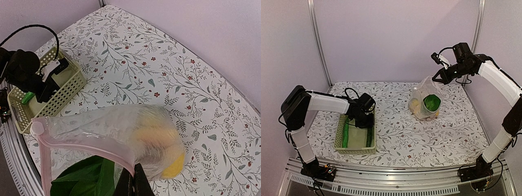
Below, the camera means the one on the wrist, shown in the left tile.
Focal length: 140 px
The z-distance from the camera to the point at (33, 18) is 51.1 cm.
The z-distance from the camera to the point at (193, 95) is 40.9 cm.
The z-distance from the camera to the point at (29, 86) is 31.3 cm.
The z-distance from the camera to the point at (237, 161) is 30.4 cm.
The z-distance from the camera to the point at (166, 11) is 45.4 cm.
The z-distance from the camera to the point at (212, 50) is 41.3 cm.
